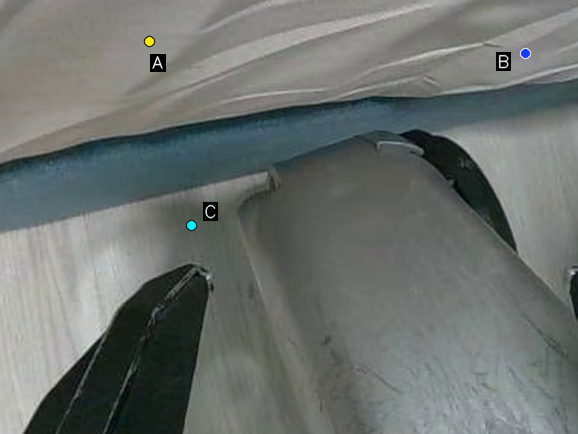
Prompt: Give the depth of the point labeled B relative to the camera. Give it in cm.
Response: ~22.3 cm

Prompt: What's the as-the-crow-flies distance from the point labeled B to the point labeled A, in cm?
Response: ~14.3 cm

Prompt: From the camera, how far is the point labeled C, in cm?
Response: ~50.8 cm

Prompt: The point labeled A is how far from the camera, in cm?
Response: ~15.5 cm

